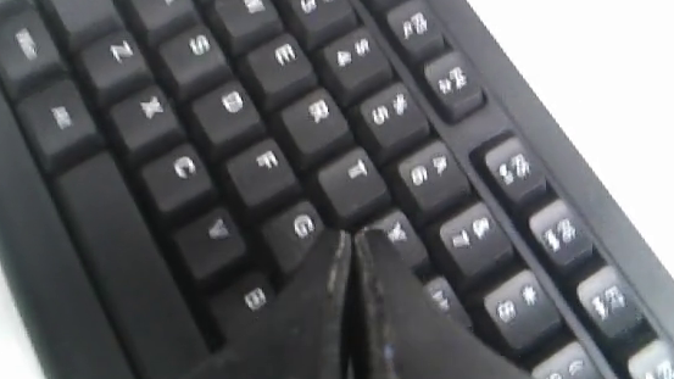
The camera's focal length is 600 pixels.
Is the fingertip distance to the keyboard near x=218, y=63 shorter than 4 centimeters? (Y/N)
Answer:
N
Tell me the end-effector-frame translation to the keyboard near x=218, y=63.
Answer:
3.5 centimeters to the left; 3.5 centimeters up; 5.8 centimeters forward
